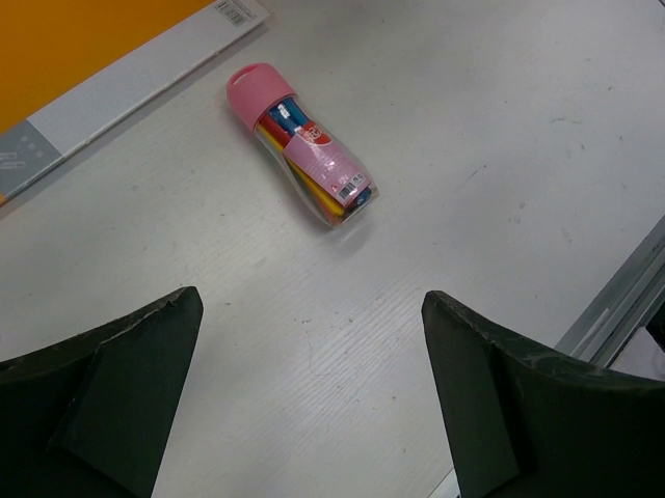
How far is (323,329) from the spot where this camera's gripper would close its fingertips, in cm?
15.2

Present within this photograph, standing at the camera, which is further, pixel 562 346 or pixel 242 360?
pixel 562 346

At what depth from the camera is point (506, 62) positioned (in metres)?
0.387

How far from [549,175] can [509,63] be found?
11.5 centimetres

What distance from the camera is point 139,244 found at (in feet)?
0.906

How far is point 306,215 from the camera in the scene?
309 millimetres

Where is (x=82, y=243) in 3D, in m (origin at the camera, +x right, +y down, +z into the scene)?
(-0.160, -0.006, 0.267)

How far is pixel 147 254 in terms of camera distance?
276mm

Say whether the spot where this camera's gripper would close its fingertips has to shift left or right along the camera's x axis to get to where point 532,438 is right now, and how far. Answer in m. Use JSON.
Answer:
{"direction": "right", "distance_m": 0.042}

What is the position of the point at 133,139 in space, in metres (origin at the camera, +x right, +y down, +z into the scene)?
(-0.136, -0.081, 0.288)

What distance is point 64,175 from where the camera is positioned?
27.2 cm

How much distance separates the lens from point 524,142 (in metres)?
0.374

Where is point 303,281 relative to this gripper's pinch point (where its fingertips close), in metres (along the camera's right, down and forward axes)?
(-0.010, 0.004, 0.150)

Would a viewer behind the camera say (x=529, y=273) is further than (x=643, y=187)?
No

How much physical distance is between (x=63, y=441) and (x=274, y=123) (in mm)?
240

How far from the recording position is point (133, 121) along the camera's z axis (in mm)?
290

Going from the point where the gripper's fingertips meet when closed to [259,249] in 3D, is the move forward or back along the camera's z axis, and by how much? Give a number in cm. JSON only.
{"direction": "forward", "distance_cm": 14.6}

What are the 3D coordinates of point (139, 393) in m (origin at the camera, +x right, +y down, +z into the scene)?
(-0.047, 0.036, 0.104)

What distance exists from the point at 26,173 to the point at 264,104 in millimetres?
157

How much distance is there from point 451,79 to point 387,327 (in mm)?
231

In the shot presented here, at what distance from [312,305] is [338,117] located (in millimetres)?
154

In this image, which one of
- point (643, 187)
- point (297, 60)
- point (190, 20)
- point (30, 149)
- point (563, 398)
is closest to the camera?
point (563, 398)

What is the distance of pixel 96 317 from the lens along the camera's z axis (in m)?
0.261

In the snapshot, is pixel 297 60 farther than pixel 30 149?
Yes

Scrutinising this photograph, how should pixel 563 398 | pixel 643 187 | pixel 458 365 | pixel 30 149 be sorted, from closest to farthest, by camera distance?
pixel 563 398 < pixel 458 365 < pixel 30 149 < pixel 643 187

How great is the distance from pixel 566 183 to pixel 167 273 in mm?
356

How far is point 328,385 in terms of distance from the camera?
0.290 m
